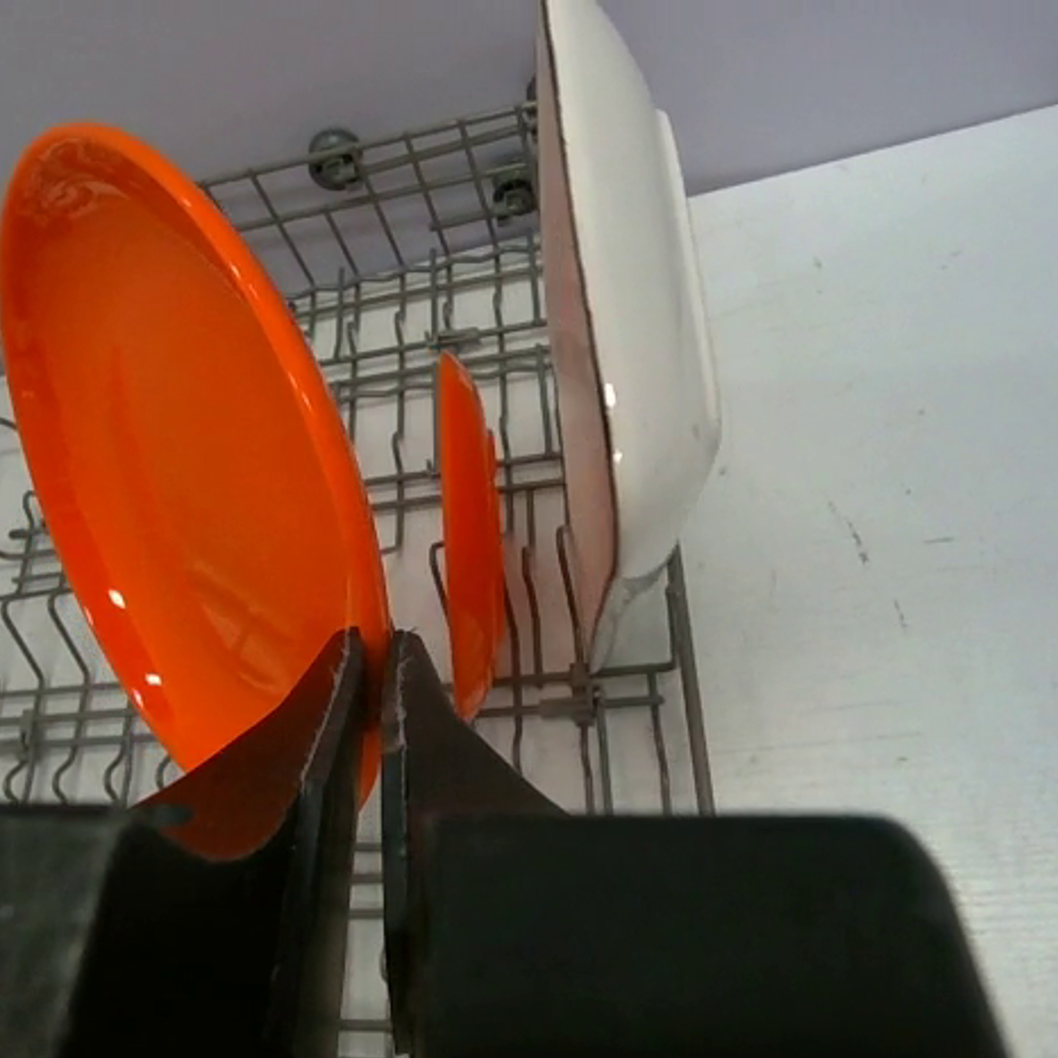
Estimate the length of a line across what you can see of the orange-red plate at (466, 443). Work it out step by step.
Actual size ≈ 12.4 cm
Edge pixels: (463, 368), (481, 703)
Size in the image = √((481 − 463)² + (703 − 368)²) = 335 px
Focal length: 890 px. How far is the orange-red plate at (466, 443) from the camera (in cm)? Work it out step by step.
Distance from the camera = focal length × actual size ÷ size in the image = 890 × 12.4 ÷ 335 = 32.9 cm
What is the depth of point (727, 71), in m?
0.45
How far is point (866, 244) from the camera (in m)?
0.46
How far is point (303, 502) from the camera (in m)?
0.18
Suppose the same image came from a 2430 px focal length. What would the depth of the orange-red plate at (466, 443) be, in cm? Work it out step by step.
Distance from the camera = focal length × actual size ÷ size in the image = 2430 × 12.4 ÷ 335 = 89.9 cm
